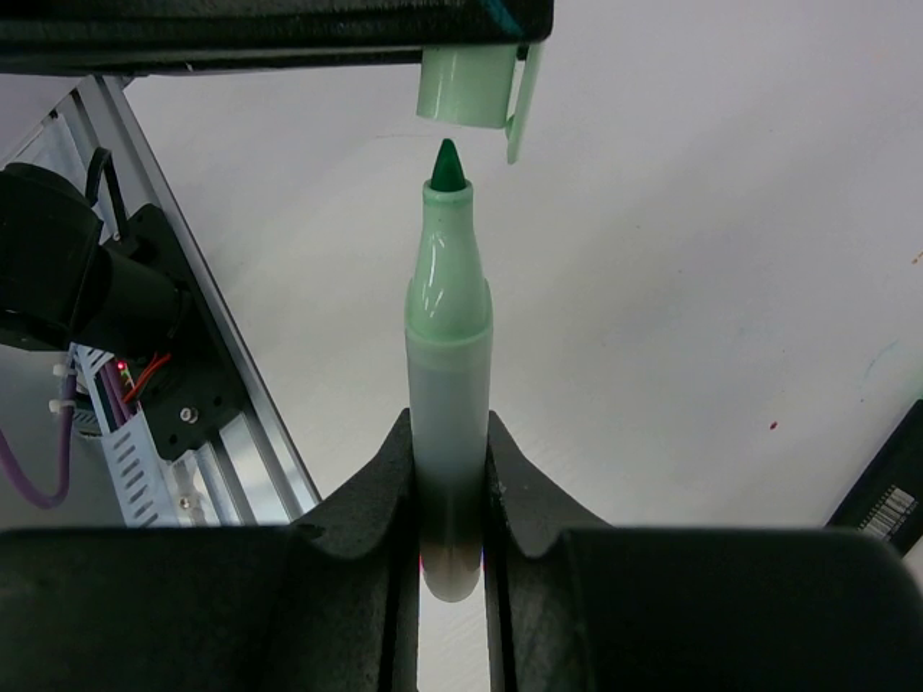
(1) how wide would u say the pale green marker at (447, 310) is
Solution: approx. 0.013 m
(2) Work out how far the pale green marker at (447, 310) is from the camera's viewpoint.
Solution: approx. 0.084 m
